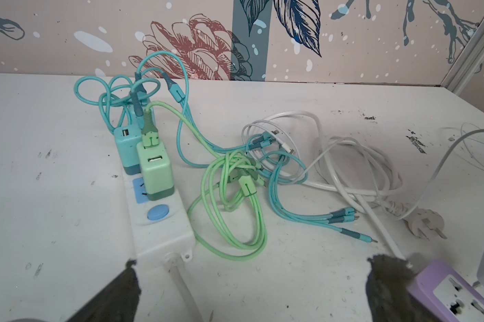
Query: If you kept only the pixel columns with index below width / 2, would the green charger still be visible?
Result: yes
Query: If a gripper meant to grasp the rightmost of the purple strip @ (456, 303) or the green charger in the image slipped onto the other one, which did it end up grasping?
Result: the green charger
Query: Where would the purple strip @ (456, 303) land, top or bottom, once the image is given a quarter-turn clockwise?
Result: bottom
